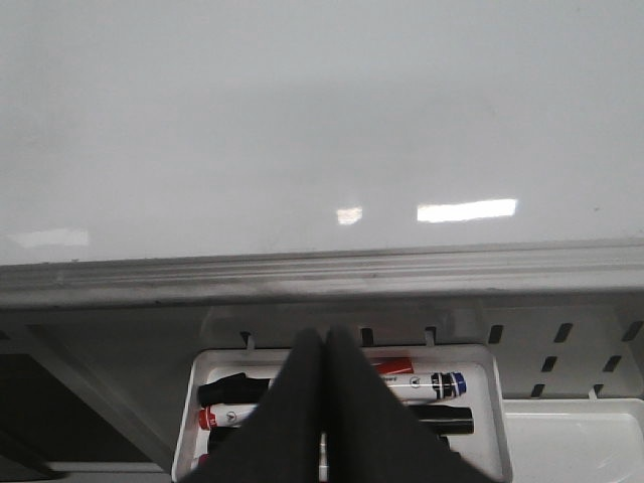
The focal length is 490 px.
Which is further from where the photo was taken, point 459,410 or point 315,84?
point 459,410

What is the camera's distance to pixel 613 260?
184 mm

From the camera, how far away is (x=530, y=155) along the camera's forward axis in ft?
0.602

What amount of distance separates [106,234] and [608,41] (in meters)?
0.207

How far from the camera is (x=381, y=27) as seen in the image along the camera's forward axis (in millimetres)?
183

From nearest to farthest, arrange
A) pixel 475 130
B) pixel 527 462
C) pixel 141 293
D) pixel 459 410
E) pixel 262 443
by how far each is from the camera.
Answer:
pixel 262 443 < pixel 475 130 < pixel 141 293 < pixel 459 410 < pixel 527 462

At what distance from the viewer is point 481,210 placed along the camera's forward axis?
189 mm

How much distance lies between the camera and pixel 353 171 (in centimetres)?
19.3

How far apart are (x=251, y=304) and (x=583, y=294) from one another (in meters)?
0.130

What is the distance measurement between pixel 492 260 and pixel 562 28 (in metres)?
0.086

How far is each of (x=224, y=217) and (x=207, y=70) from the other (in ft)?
0.191

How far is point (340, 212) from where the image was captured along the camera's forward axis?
0.197 metres

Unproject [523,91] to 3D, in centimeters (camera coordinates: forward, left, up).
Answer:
(18.0, -7.2, 5.1)

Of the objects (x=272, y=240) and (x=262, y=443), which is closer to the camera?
(x=262, y=443)

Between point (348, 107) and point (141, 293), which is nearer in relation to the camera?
point (348, 107)

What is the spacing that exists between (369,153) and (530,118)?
0.060 meters

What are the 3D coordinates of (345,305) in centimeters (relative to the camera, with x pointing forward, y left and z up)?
(20.6, -0.8, -3.1)

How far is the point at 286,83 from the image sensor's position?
0.626 feet

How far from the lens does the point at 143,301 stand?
210 mm

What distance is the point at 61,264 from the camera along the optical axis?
216 millimetres

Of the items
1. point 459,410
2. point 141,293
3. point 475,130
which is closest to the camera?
point 475,130

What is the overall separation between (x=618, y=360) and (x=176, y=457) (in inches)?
11.27

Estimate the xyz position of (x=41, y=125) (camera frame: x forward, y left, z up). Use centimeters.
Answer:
(20.7, 11.9, 4.4)
